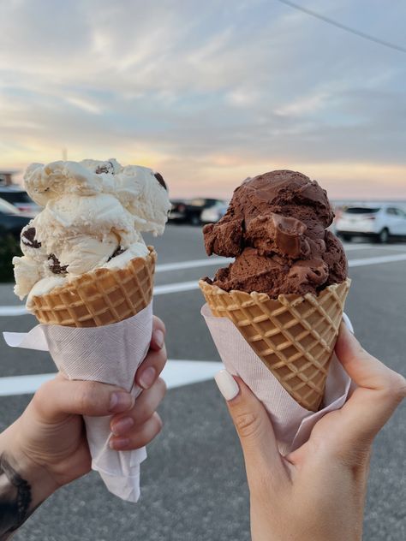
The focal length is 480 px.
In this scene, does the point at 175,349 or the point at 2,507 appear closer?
the point at 2,507

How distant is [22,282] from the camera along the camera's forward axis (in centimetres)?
245

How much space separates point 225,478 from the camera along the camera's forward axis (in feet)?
12.2

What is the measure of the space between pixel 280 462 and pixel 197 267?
10.1m

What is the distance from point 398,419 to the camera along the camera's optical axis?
15.4 feet

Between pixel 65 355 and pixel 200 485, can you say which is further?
pixel 200 485

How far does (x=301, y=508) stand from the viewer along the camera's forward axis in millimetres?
1681

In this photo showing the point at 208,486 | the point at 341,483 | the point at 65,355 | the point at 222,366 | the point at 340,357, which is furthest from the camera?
the point at 222,366

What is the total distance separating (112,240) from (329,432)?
1.37 m

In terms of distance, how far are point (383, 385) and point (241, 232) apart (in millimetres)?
885

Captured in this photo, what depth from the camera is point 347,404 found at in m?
1.80

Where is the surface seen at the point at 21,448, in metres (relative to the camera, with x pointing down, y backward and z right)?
(0.96, -2.59, -0.98)

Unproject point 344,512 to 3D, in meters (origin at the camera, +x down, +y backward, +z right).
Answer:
(0.86, -1.70, 0.50)

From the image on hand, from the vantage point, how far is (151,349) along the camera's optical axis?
2.70 metres

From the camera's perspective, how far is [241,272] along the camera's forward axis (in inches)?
84.7

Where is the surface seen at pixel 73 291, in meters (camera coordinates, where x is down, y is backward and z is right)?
(0.10, -2.31, -0.63)

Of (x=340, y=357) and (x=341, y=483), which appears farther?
(x=340, y=357)

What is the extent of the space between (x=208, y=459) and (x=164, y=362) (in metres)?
1.66

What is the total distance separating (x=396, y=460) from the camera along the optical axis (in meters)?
4.00

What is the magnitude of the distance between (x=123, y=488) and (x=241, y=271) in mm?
1490

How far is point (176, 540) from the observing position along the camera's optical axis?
3121 mm

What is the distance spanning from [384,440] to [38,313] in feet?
11.0

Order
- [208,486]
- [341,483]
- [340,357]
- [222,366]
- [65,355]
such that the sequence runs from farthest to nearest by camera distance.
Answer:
1. [222,366]
2. [208,486]
3. [65,355]
4. [340,357]
5. [341,483]
